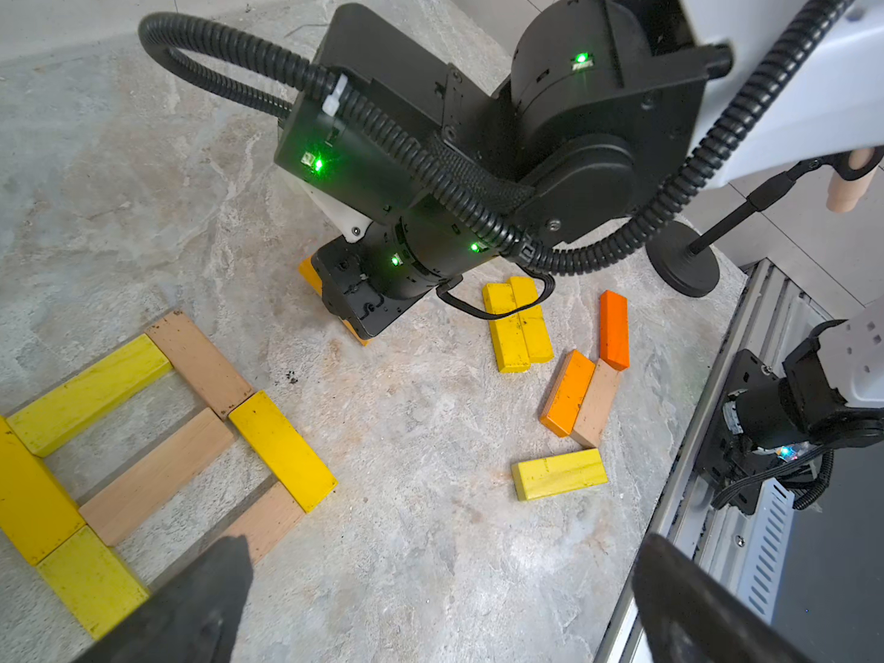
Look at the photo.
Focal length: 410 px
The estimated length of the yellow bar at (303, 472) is 8.8 cm.
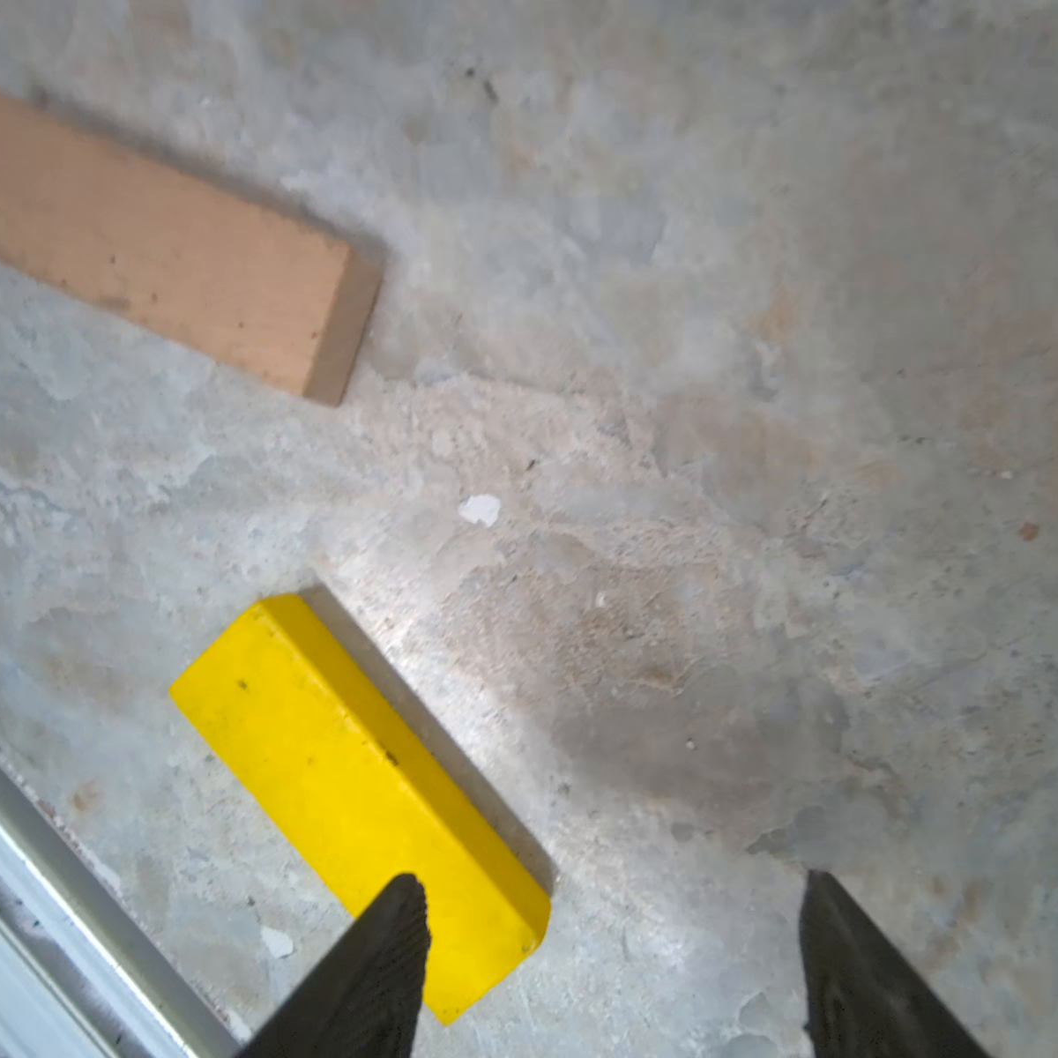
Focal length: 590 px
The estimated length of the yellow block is 8.9 cm.
